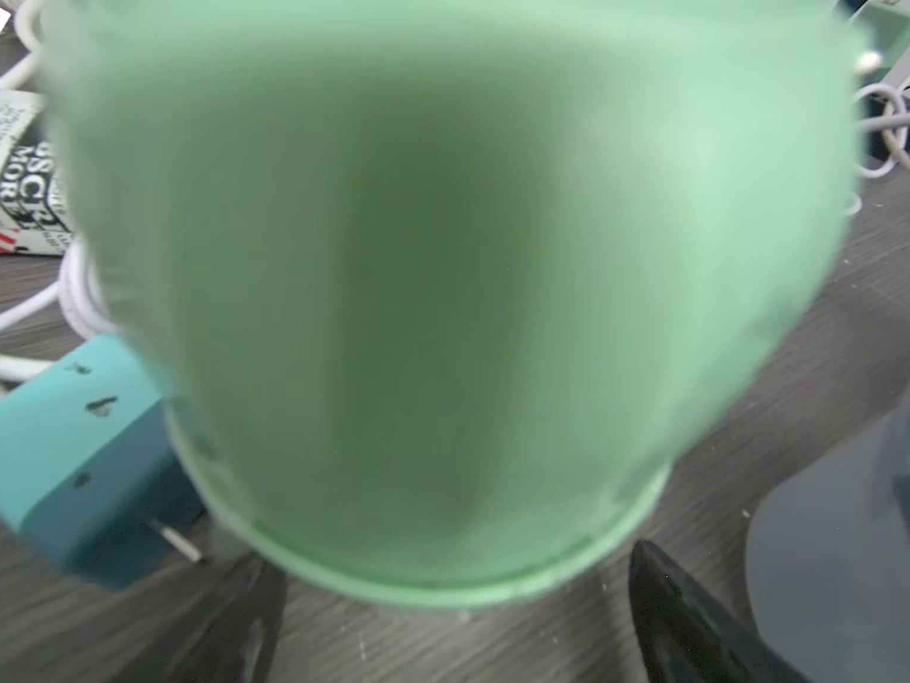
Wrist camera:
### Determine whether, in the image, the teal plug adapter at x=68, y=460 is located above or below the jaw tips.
The teal plug adapter at x=68, y=460 appears above the jaw tips in the image.

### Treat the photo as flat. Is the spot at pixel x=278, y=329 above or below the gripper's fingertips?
In the photo, the spot at pixel x=278, y=329 is above the gripper's fingertips.

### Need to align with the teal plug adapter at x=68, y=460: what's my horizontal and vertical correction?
8 centimetres left and 3 centimetres up, then it's aligned.

